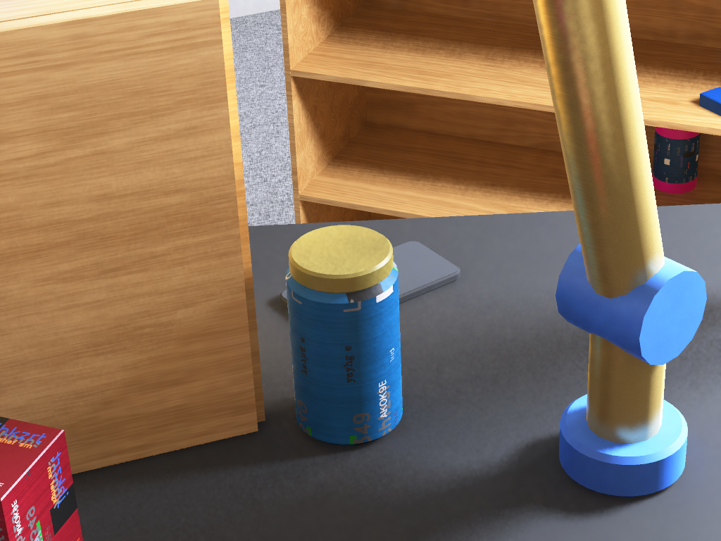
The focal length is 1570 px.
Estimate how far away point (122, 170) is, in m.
1.022
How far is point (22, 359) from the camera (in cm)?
106.5
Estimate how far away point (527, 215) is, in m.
1.428
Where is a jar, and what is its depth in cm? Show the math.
Position in the image: (345, 334)
Edge pixels: (340, 225), (347, 445)
Apparent span = √((347 - 340)² + (445 - 225)²) = 220 px
True span ≈ 15.9 cm
Distance from the camera = focal length × true span / apparent span = 1570 × 15.9 / 220 = 113.5 cm
